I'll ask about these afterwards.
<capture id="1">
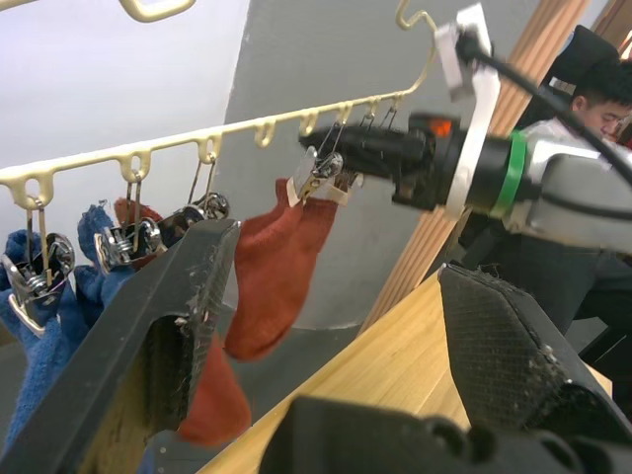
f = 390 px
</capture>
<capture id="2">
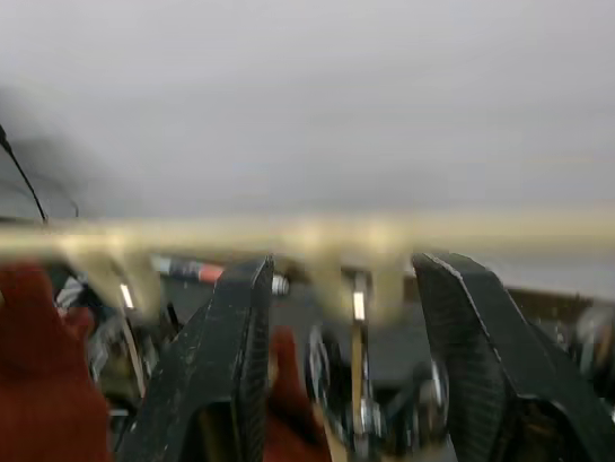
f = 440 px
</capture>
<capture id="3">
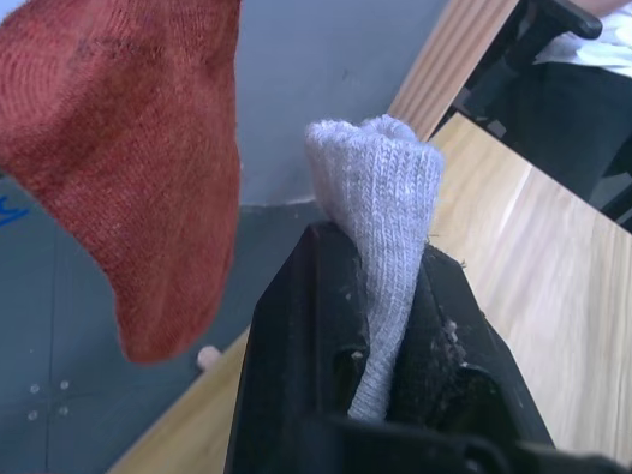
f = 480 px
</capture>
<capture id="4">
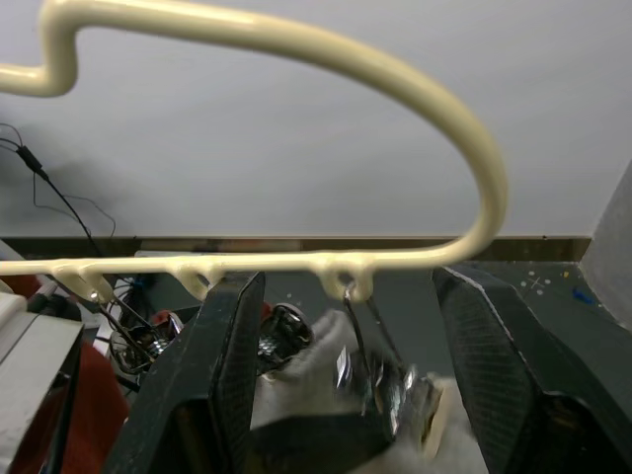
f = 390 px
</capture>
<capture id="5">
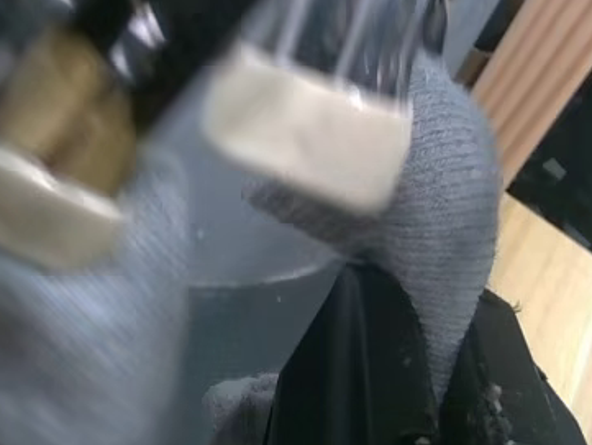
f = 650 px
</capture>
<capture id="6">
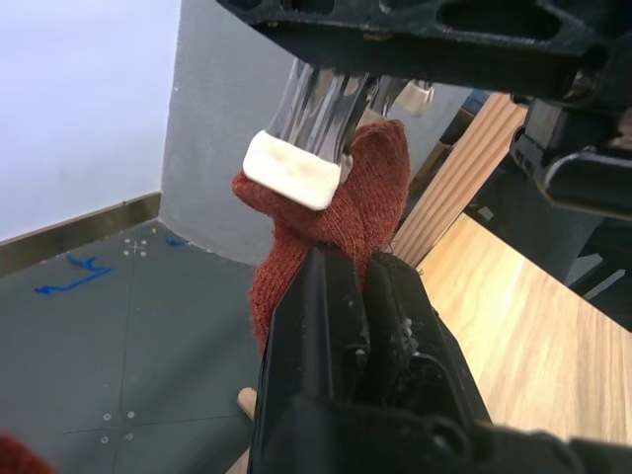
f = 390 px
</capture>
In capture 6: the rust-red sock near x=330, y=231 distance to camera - 83mm
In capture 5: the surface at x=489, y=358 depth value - 66mm
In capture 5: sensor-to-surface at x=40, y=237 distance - 63mm
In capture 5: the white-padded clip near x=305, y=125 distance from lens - 60mm
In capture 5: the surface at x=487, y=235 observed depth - 70mm
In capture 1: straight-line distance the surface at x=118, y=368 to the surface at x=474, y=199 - 229mm
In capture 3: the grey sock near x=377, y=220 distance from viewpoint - 72mm
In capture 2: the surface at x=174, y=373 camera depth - 64mm
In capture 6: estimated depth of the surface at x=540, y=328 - 389mm
